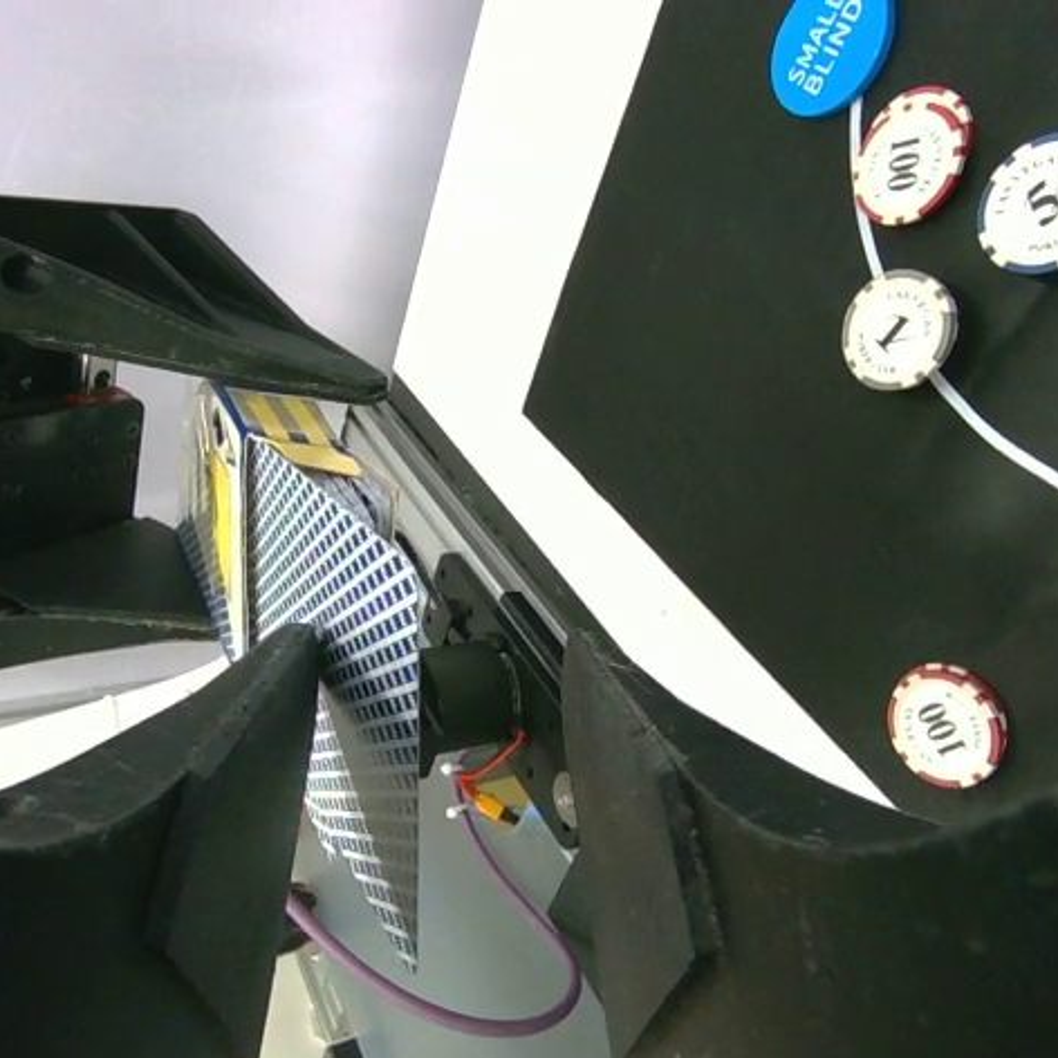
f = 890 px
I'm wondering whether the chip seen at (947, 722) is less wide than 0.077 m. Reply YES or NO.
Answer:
YES
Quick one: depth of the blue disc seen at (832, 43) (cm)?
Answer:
32.4 cm
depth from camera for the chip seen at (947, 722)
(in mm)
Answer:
300 mm
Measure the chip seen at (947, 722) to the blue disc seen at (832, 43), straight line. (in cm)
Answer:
24.9 cm
